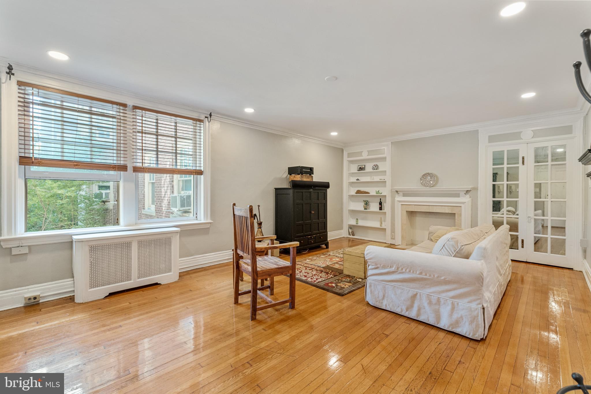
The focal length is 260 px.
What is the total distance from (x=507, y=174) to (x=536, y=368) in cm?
383

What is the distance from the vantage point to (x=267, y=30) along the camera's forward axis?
2129 mm

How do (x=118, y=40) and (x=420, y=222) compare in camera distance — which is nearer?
(x=118, y=40)

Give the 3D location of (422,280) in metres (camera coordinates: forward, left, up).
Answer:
(2.41, -1.17, -0.77)

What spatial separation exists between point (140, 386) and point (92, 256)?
1.87m

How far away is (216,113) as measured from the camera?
4.32 m

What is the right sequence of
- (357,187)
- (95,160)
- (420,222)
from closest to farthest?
(95,160) < (420,222) < (357,187)

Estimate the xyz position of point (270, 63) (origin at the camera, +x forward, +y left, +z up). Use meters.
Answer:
(2.68, 0.26, 1.37)

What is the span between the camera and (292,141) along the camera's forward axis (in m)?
5.65

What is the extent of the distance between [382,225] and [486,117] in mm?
2968

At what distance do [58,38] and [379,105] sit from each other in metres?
3.71

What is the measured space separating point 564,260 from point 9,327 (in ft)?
23.4

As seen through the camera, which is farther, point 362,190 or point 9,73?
point 362,190

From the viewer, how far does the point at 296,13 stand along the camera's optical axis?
1.92 metres

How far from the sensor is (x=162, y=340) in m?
2.15

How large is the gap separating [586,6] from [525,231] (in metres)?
3.84

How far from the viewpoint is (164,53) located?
2477 mm

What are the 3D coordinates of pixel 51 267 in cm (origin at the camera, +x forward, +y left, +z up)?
(295, 277, -80)

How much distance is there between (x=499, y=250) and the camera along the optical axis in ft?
9.32

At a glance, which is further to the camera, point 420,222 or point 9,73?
point 420,222

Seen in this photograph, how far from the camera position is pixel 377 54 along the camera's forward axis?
248 centimetres

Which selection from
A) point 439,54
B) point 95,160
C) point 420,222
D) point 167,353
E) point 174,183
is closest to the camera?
point 167,353

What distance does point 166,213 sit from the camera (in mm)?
3936
